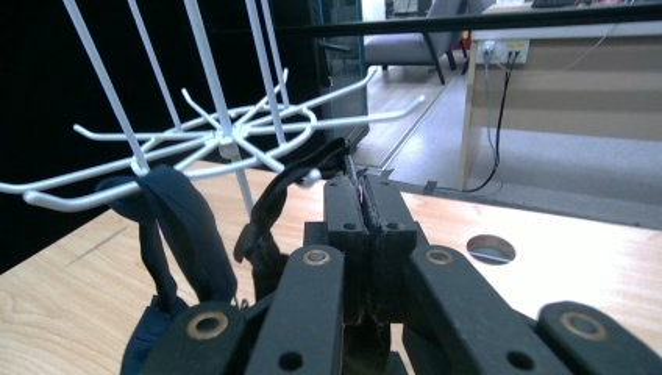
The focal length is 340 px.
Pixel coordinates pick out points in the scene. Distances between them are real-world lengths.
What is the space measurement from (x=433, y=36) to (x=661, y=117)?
203.7 centimetres

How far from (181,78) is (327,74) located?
59.8cm

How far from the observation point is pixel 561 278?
326 millimetres

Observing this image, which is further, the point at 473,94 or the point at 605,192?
the point at 605,192

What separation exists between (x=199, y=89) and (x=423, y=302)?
1.50 m

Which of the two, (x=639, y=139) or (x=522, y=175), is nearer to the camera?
(x=639, y=139)

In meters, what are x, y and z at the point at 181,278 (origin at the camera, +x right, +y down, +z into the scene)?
(-0.168, 0.104, 0.383)

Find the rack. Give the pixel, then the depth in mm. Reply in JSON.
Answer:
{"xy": [217, 141], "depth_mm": 183}

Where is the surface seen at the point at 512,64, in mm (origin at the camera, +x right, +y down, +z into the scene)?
(657, -440, 1213)

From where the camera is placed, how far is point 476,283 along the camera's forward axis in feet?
0.21

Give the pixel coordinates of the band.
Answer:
(289, 183)

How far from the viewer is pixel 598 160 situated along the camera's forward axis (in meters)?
1.69

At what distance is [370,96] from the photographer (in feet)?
9.83

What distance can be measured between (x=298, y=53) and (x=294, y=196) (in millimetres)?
1007

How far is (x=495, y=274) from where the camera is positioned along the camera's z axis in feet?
1.11

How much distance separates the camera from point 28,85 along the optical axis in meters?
0.87

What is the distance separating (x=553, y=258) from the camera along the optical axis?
34.8 centimetres

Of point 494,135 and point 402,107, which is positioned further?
point 402,107

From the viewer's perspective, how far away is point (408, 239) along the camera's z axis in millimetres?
78
